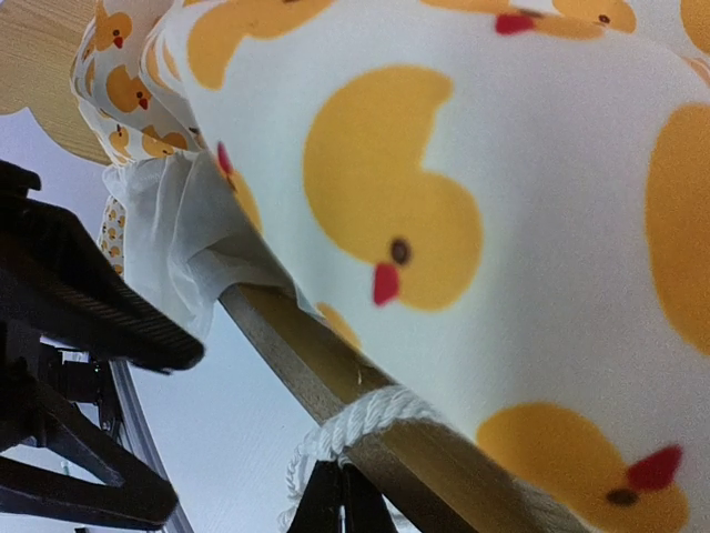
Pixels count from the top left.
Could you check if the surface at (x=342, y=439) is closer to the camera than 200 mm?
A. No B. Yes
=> B
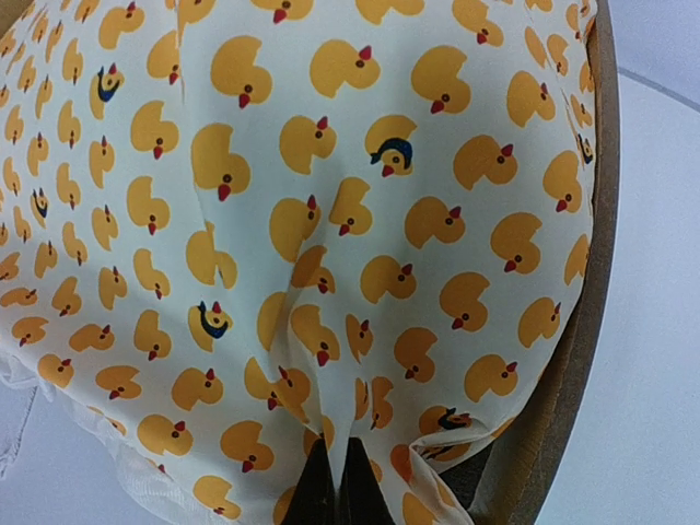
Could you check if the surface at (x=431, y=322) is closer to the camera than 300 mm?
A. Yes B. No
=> A
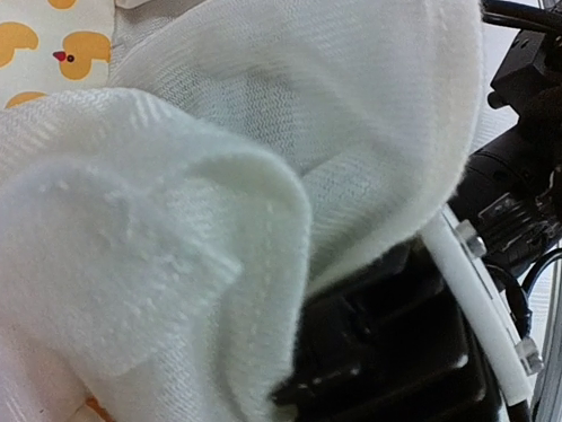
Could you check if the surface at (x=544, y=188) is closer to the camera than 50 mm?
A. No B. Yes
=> A
